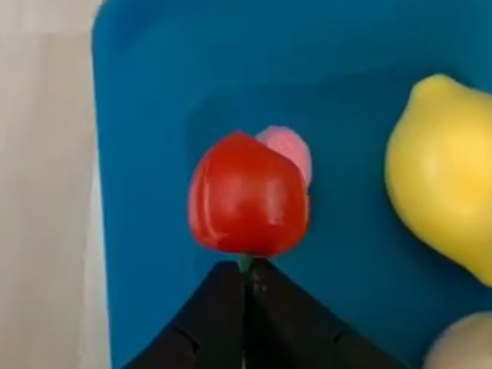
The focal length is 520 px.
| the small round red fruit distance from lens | 9.6 cm. |
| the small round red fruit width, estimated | 2.4 cm. |
